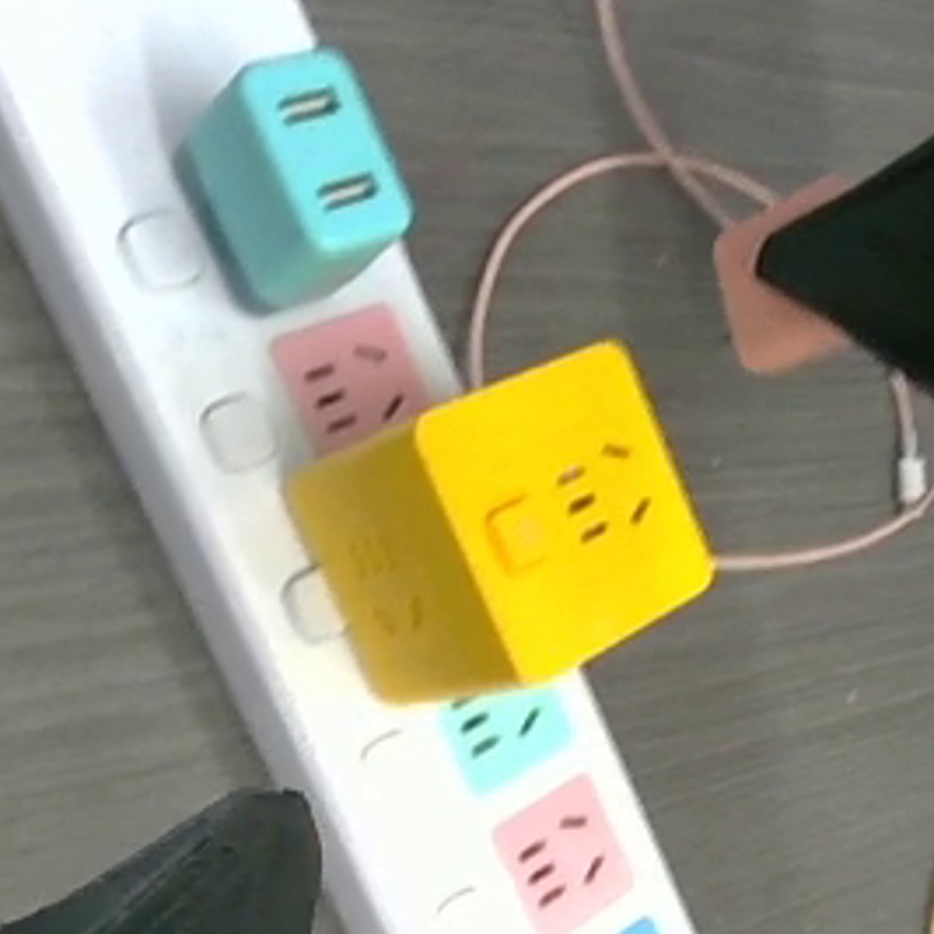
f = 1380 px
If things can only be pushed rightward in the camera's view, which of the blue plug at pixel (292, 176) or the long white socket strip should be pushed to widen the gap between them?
The blue plug
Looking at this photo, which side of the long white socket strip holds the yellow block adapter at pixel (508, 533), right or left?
Right
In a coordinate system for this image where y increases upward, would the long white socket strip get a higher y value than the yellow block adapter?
Yes
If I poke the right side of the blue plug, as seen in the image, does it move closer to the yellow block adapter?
No
